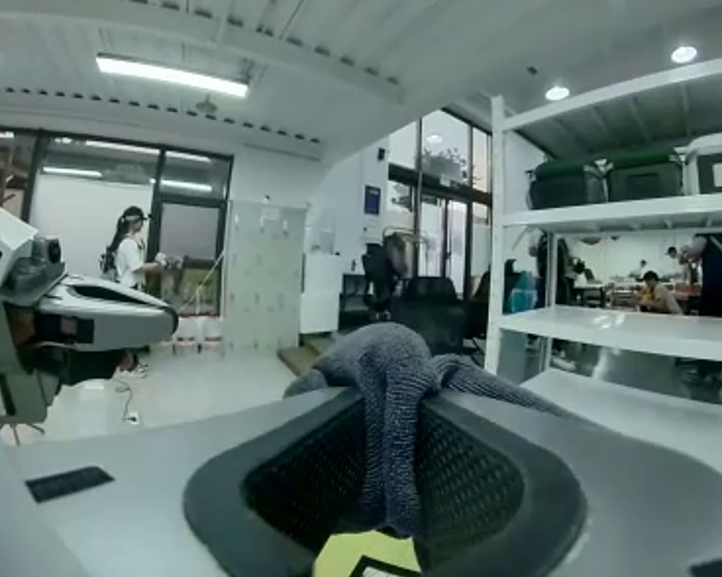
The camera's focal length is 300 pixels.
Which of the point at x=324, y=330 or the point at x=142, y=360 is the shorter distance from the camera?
the point at x=142, y=360
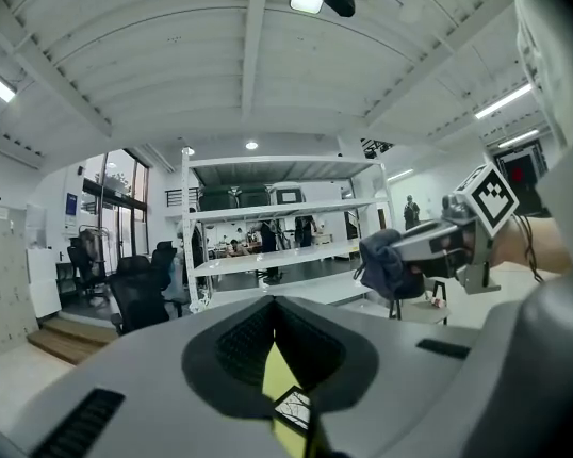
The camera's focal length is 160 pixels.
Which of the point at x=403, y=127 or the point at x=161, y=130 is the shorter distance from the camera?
the point at x=161, y=130
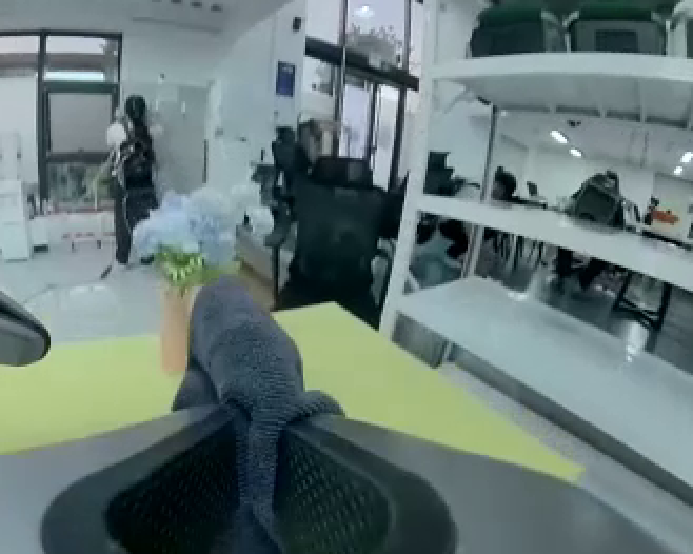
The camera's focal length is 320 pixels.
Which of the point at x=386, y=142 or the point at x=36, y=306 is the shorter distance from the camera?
the point at x=36, y=306
